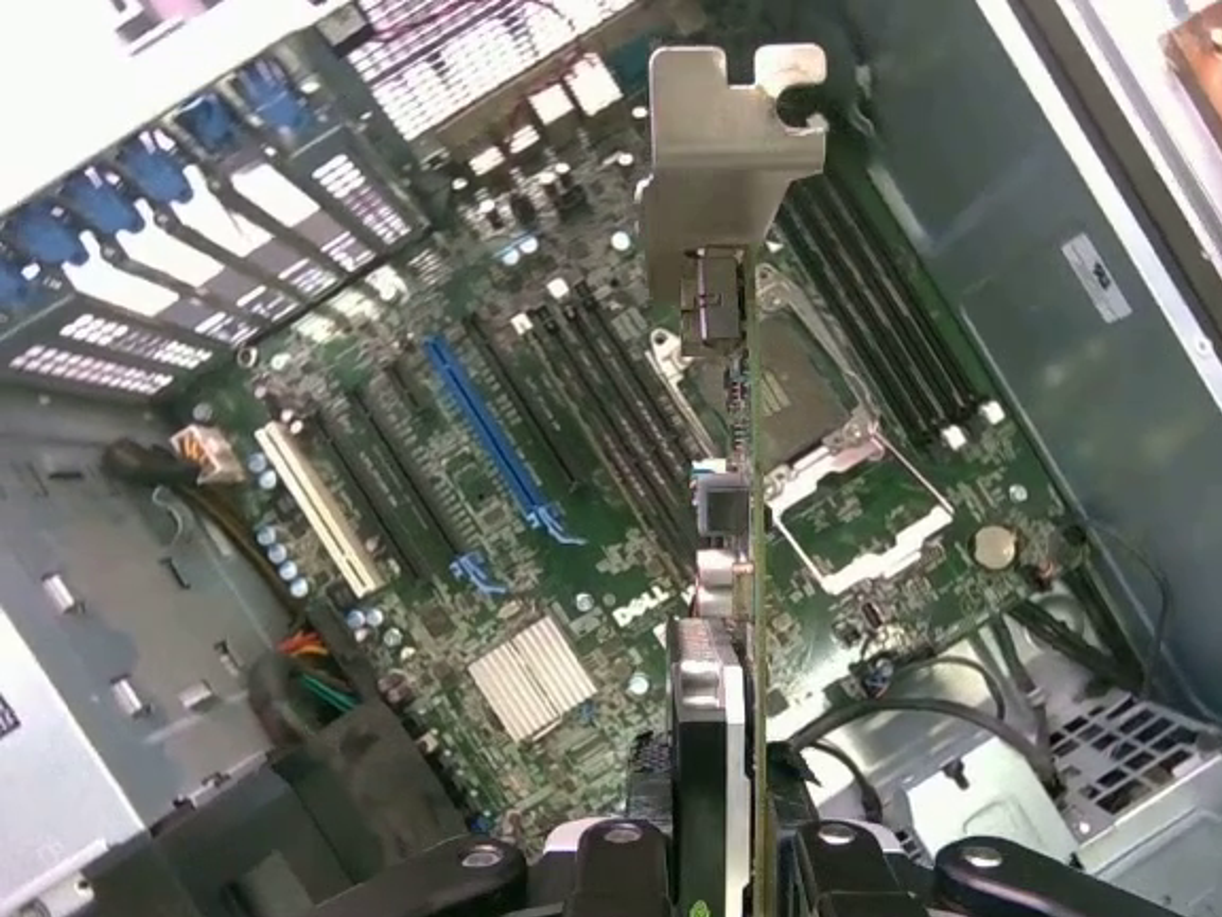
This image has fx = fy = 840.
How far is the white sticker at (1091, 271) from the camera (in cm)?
27.7
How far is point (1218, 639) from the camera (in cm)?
32.7
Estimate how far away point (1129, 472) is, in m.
0.316
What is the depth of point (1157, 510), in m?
0.314
